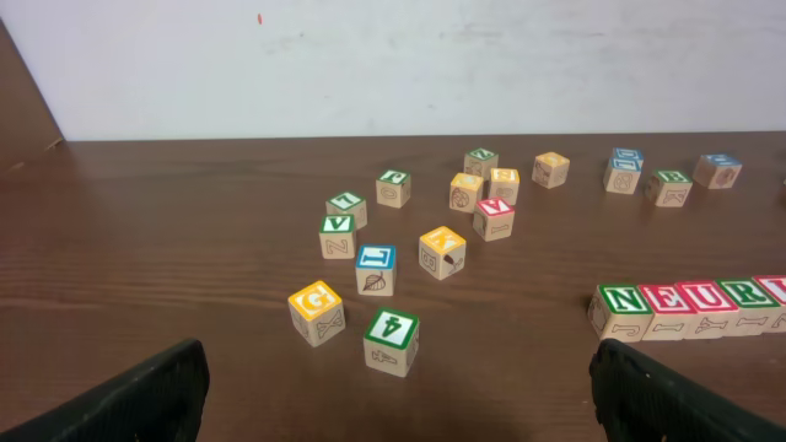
Question: distance camera the green block seen at (626, 301)
Give it in inches. A rough figure will do. Digits only.
Answer: 11

